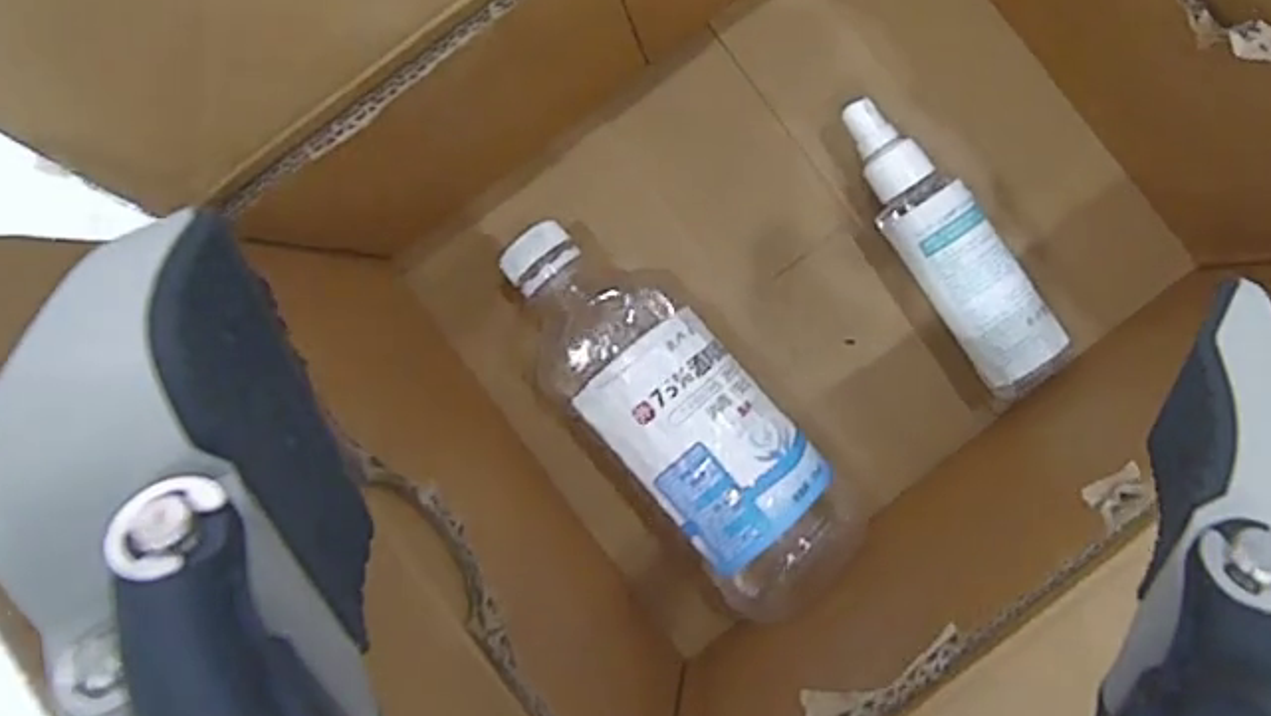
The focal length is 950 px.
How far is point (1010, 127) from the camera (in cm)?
42.9
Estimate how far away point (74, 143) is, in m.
0.237
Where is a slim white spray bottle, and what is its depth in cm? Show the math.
Position in the image: (962, 248)
Opposite edges: (850, 102), (1040, 379)
Apparent size = √((1040 - 850)² + (379 - 102)²) = 336 px
Physical size ≈ 14.0 cm
Distance = focal length · physical size / apparent size = 950 · 14.0 / 336 = 39.6 cm
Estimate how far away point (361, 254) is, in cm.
38.6
